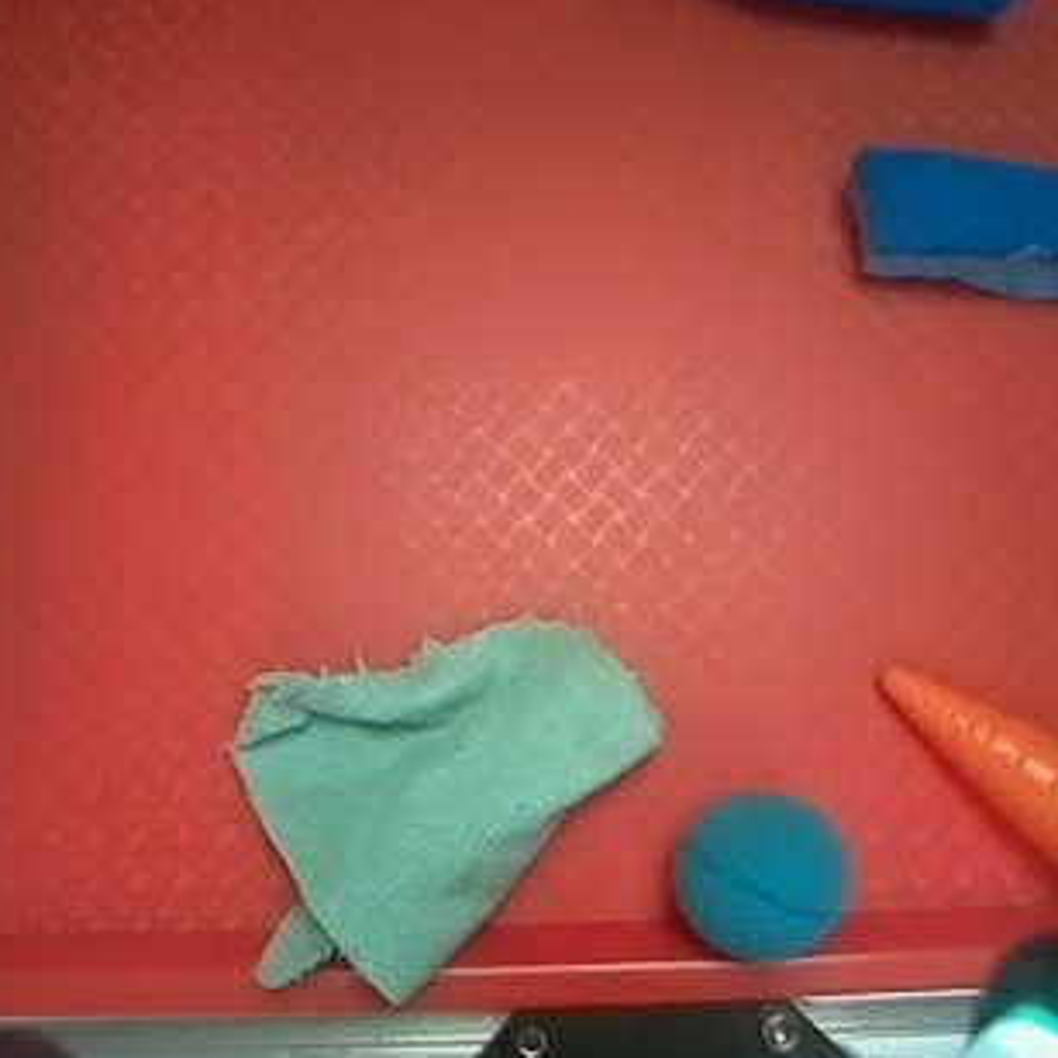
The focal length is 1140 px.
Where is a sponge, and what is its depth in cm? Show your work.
Pixel: (1008, 229)
Opposite edges: (979, 288), (997, 162)
Apparent size = √((997 − 979)² + (288 − 162)²) = 127 px
Physical size ≈ 3.4 cm
Distance = focal length × physical size / apparent size = 1140 × 3.4 / 127 = 30.5 cm
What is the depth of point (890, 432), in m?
0.30
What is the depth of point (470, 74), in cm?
30.1
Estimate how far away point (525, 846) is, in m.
0.27
